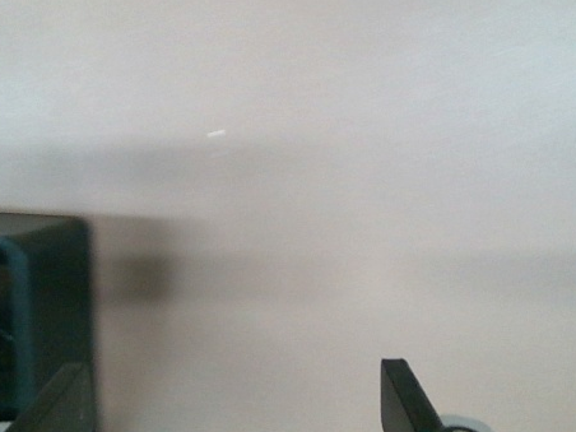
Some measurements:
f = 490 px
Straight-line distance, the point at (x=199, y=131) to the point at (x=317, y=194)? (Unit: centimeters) 9.4 cm
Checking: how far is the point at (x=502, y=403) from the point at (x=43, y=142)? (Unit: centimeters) 38.4 cm
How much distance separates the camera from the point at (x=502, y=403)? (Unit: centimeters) 36.1 cm
